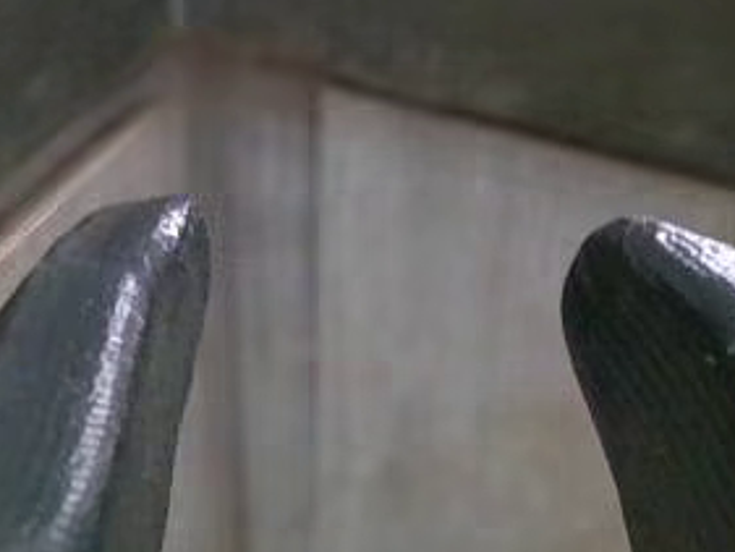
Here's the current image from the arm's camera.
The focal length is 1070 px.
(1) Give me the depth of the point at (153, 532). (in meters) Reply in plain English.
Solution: The estimated depth of the point at (153, 532) from the camera is 0.077m.
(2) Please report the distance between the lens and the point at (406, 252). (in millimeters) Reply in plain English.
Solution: The point at (406, 252) is at a depth of 362mm.
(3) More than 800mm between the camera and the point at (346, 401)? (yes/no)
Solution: No
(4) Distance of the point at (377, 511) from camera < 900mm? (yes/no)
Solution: Yes
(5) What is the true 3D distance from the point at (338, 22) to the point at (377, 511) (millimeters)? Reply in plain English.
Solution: The straight-line distance between the point at (338, 22) and the point at (377, 511) is 243mm.
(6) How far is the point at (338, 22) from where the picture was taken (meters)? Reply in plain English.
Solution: The estimated depth of the point at (338, 22) from the camera is 0.291m.
